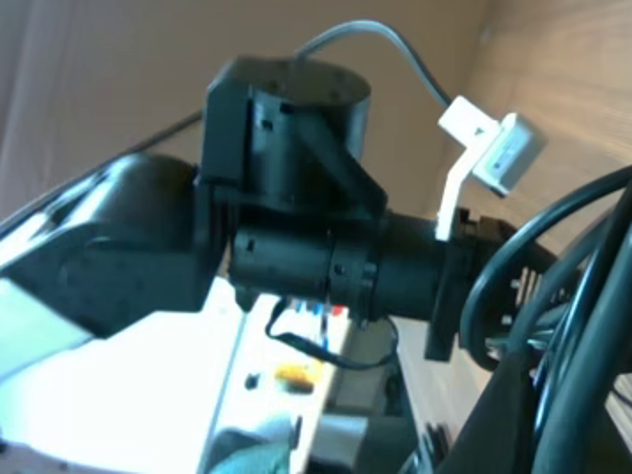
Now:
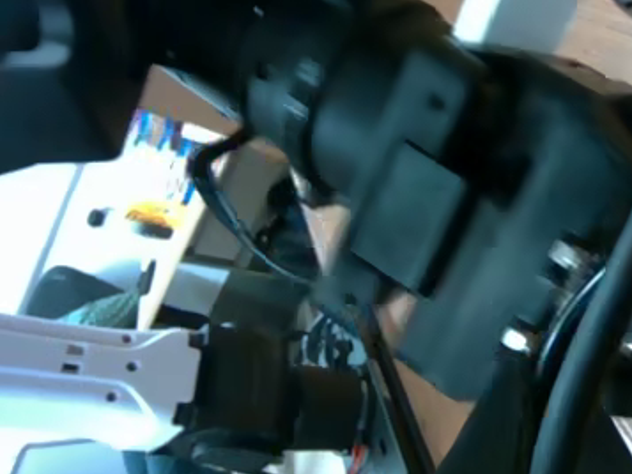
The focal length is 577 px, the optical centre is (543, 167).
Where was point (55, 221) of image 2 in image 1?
[221, 388]
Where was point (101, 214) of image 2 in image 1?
[255, 378]
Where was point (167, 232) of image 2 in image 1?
[309, 387]
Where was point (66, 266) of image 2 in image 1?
[232, 427]
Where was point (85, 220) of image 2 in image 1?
[243, 384]
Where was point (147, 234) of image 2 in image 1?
[293, 391]
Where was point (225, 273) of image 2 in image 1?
[364, 421]
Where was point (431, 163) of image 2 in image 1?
moved
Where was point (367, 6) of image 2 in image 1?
moved
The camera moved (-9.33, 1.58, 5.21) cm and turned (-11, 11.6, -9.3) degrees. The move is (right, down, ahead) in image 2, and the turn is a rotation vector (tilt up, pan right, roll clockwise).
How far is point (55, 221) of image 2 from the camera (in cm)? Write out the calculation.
Same point in image 1: (221, 388)
Lens distortion: too large to triangulate
Estimated depth ≈ 194.2 cm
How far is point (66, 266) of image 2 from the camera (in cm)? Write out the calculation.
Same point in image 1: (232, 427)
Lens distortion: too large to triangulate
Estimated depth ≈ 192.3 cm
